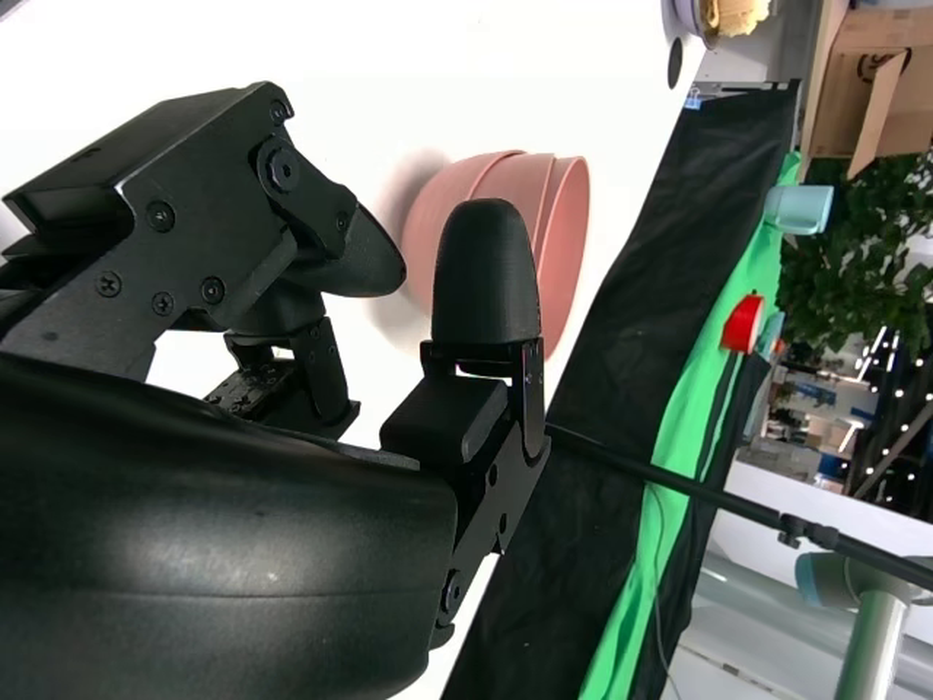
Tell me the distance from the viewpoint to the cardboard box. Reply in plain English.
63.2 inches or so.
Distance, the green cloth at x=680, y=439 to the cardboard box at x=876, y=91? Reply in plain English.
The distance is about 55.6 inches.
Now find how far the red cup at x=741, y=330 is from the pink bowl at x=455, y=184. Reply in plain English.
roughly 28.0 inches
